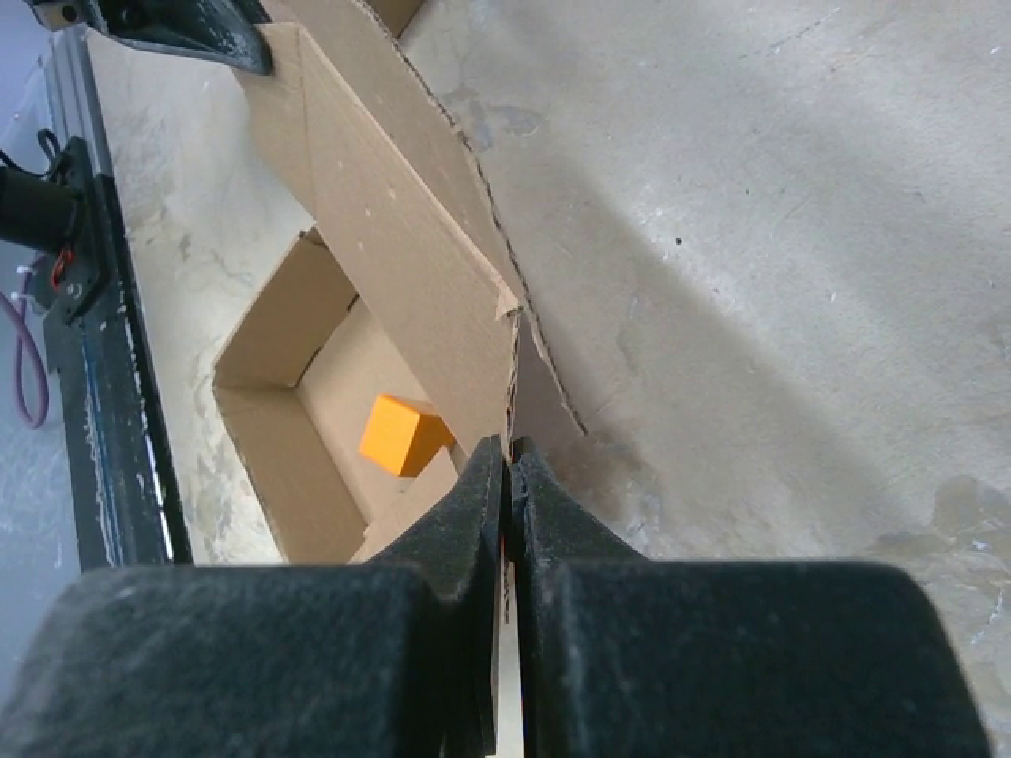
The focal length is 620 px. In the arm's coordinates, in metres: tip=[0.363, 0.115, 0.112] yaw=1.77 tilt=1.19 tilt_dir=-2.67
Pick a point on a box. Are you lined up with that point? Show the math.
Box: at (398, 299)
Where the gripper would land, going straight down: (665, 477)
Gap right in the image: about -0.069 m
Gap up in the image: about 0.062 m
Image right, in the arm's axes = (cos(yaw), sin(yaw)) = (cos(1.77), sin(1.77)) = (-0.198, 0.980)
Image up, in the arm's axes = (-sin(yaw), cos(yaw)) = (-0.980, -0.198)
Move = gap right * image right + gap up * image up = -0.069 * (-0.198, 0.980) + 0.062 * (-0.980, -0.198) = (-0.047, -0.080) m
New position = tip + move = (0.363, 0.115) + (-0.047, -0.080) = (0.316, 0.035) m
Length of the move = sqrt((-0.047)^2 + (-0.080)^2) = 0.093 m
Lined up (within 0.02 m)? 0.093 >= 0.02, so no
